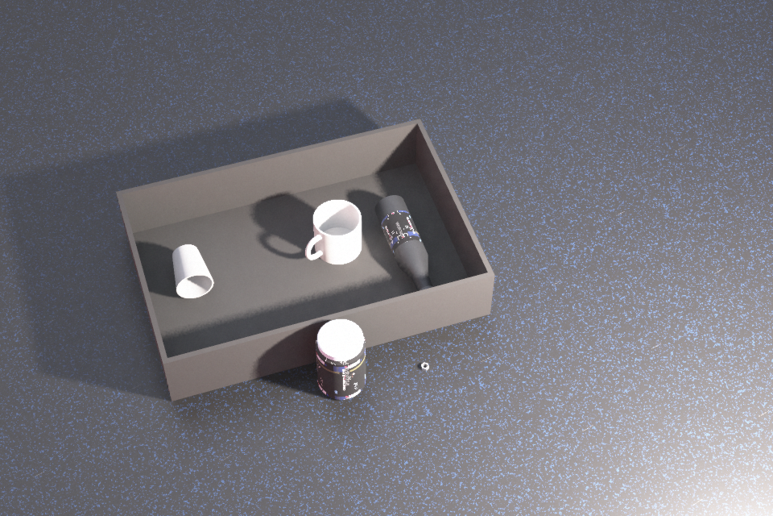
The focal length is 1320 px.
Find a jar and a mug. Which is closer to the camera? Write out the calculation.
Jar: at (341, 359), depth ≈ 222.8 cm
Mug: at (336, 232), depth ≈ 255.2 cm
Comparison: 222.8 < 255.2
Closer to the camera: jar
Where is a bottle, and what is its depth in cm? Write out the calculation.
Location: (403, 239)
Opposite edges: (391, 249), (420, 237)
Size in the image = √((420 − 391)² + (249 − 237)²) = 31 px
Real size ≈ 5.7 cm
Distance = focal length × real size ÷ size in the image = 1320 × 5.7 ÷ 31 = 242.7 cm
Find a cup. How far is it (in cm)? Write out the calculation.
Location: (191, 272)
Opposite edges: (176, 249), (200, 296)
Size in the image = √((200 − 176)² + (296 − 249)²) = 53 px
Real size ≈ 9.7 cm
Distance = focal length × real size ÷ size in the image = 1320 × 9.7 ÷ 53 = 241.6 cm
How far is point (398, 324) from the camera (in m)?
2.374
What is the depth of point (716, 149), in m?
2.700
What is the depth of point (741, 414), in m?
2.319
